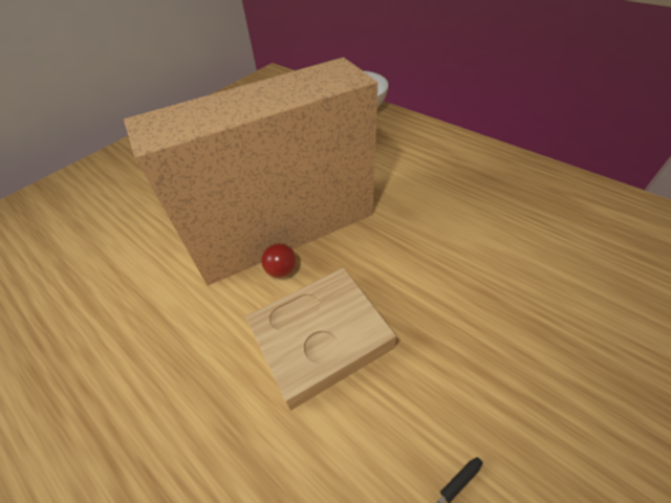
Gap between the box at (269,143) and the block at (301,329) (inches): 3
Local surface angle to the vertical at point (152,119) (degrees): 90
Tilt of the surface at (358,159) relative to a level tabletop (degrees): 90
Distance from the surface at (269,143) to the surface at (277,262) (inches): 5
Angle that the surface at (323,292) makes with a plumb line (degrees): 89
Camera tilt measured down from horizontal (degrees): 50
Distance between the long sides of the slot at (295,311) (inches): 1
